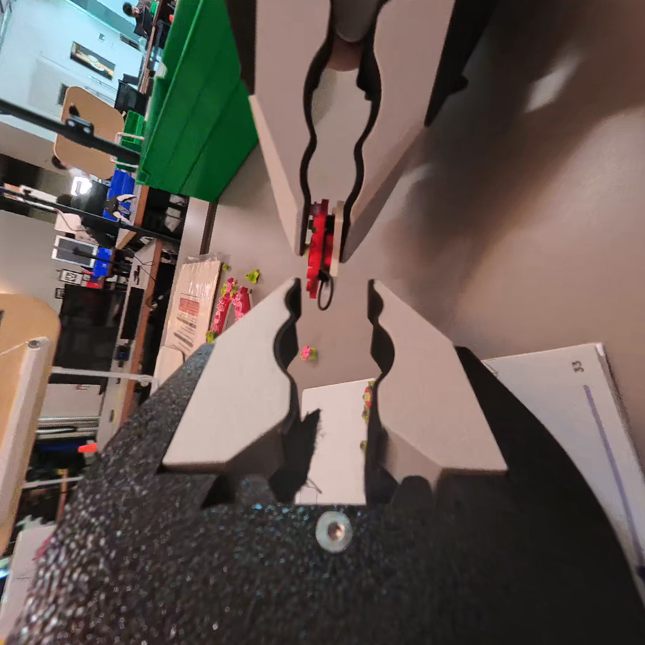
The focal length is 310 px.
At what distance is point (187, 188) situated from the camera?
17.40 inches

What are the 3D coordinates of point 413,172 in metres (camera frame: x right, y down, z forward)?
(0.053, -0.088, 0.179)

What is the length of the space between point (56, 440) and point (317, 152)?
261.76 inches

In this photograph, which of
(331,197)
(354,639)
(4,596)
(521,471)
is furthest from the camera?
(4,596)

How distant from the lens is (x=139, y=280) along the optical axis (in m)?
1.71

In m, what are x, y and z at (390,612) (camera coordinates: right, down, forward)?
(0.009, 0.038, 0.043)

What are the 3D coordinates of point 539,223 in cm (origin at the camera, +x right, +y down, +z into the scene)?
(8.7, -4.0, 12.2)

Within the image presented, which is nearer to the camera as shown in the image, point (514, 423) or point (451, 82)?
point (514, 423)

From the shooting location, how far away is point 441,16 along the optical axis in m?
0.10

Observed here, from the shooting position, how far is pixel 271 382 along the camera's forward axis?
0.08 m

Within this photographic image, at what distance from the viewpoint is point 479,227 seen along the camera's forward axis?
142 millimetres

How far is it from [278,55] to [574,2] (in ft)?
0.42

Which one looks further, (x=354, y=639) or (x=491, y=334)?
(x=491, y=334)

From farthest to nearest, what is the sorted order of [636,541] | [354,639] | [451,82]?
[451,82] > [636,541] > [354,639]

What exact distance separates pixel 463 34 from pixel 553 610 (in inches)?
6.03

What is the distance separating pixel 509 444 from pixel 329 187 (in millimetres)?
225

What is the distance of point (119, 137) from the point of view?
1577 millimetres

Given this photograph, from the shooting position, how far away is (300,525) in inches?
2.03

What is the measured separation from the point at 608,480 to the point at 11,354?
59.3 centimetres

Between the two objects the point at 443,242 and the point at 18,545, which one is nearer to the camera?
the point at 443,242

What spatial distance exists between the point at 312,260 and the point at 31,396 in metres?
0.47

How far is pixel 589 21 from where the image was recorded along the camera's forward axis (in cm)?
11.9

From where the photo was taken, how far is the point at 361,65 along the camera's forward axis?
0.432ft
